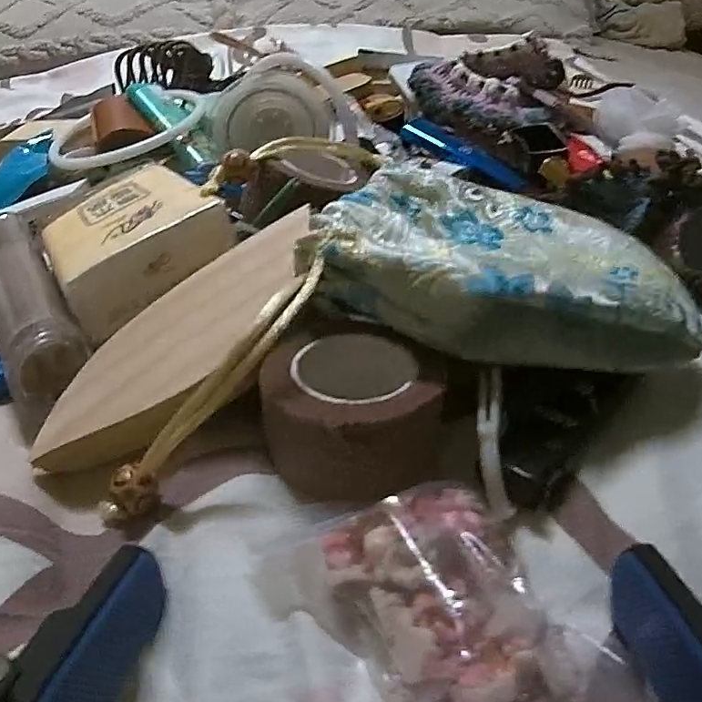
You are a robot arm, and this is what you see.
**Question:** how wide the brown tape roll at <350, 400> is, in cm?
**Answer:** 3.9 cm

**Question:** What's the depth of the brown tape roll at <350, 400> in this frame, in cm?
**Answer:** 11.8 cm

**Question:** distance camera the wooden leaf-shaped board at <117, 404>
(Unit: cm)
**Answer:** 12.0 cm

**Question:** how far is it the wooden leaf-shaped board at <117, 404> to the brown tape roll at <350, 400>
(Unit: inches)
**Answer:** 2.2 in

